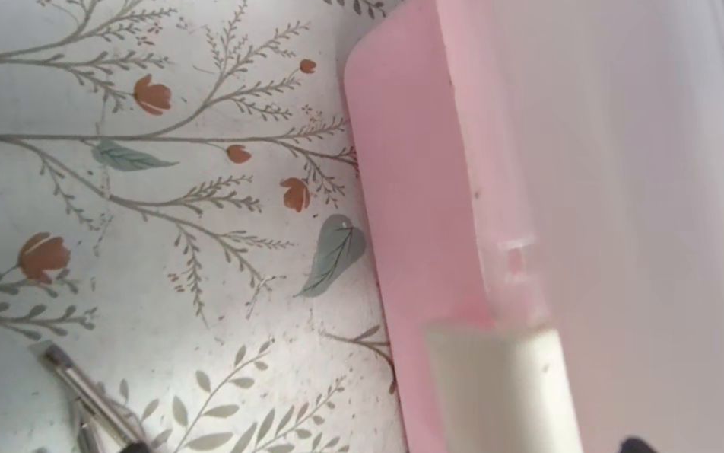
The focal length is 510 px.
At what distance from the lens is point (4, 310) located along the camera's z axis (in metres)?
0.137

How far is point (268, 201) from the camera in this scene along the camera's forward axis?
0.179 metres

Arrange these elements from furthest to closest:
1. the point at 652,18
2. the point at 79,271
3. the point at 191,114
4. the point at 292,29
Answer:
1. the point at 292,29
2. the point at 191,114
3. the point at 79,271
4. the point at 652,18

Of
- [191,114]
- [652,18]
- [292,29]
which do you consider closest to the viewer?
[652,18]

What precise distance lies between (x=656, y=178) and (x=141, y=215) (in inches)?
5.46

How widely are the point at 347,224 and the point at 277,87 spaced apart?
0.178 ft

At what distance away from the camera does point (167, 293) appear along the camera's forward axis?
159 mm

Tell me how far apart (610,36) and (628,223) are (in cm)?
3.9

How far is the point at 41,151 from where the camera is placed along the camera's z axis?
0.473 ft

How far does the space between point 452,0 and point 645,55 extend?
53 millimetres

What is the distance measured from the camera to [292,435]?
0.580 ft

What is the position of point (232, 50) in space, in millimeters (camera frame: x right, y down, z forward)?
(-45, -58, 178)

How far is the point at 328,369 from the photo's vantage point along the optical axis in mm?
186

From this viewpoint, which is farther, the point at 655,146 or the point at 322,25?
the point at 322,25

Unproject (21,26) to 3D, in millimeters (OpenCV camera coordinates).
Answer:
(-95, -53, 144)

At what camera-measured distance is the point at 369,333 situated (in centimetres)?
19.7

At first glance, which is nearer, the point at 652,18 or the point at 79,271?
the point at 652,18

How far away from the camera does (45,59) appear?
146 mm

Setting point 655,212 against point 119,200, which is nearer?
point 655,212

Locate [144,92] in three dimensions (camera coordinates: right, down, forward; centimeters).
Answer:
(-6.8, -4.0, 16.0)

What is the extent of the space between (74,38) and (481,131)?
0.121 metres

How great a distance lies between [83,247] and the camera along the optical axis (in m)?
0.148

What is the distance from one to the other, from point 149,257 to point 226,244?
0.077 ft
